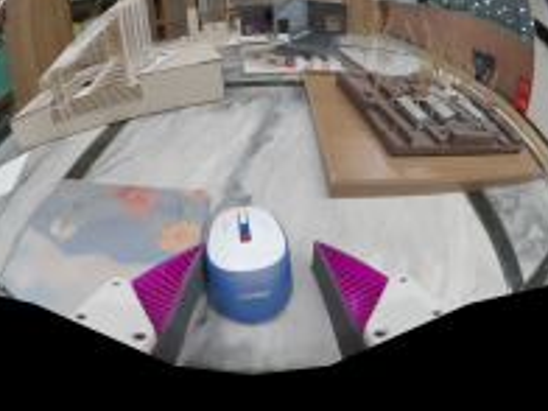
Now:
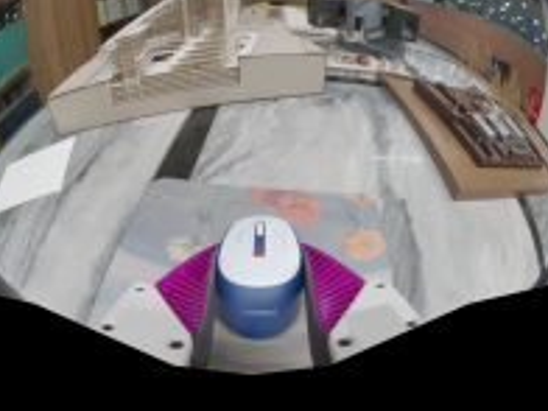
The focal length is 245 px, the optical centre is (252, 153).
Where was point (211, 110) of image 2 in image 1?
[121, 124]
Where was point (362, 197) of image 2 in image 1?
[200, 192]
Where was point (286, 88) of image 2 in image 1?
[185, 98]
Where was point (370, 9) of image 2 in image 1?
[294, 9]
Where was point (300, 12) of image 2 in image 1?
hidden
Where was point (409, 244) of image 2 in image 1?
hidden
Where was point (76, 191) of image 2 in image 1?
[20, 190]
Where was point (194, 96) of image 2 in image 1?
[109, 113]
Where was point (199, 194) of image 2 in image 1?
[81, 189]
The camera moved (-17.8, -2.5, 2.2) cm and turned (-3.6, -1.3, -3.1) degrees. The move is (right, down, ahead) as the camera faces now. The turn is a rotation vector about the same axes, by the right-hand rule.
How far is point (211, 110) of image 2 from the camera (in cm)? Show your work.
Same point in image 1: (121, 124)
Lens distortion: too large to triangulate
Estimated depth ≈ 42.2 cm
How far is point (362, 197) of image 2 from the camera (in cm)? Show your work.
Same point in image 1: (200, 192)
Lens distortion: too large to triangulate
Estimated depth ≈ 25.5 cm
